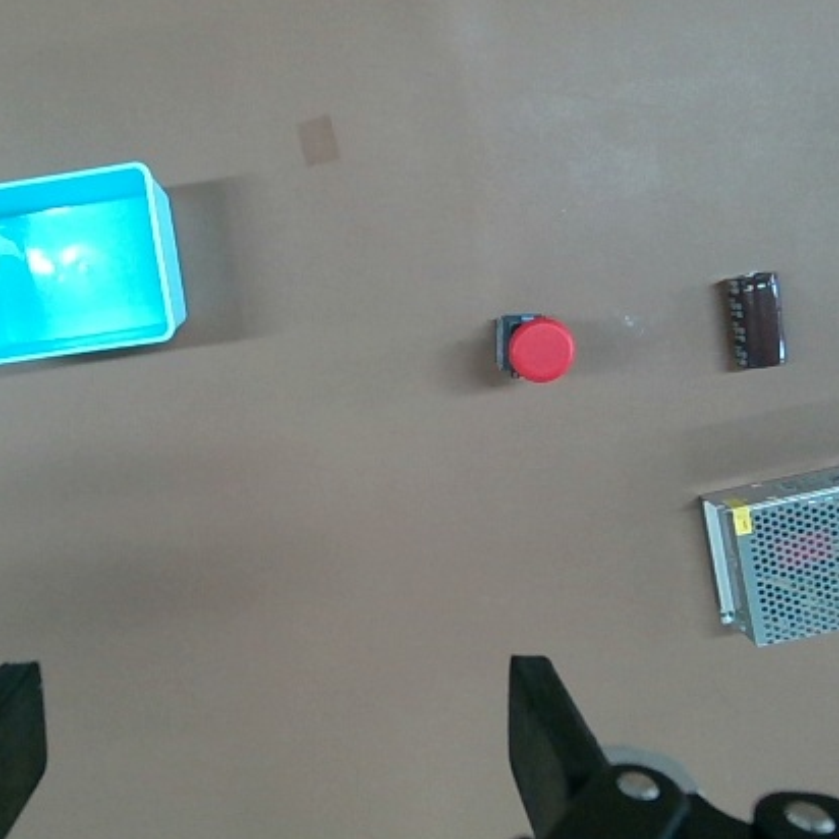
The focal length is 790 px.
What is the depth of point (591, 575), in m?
0.56
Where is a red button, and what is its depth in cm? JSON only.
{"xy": [542, 349], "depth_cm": 47.0}
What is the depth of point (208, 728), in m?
0.59
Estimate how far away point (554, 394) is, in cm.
54.9
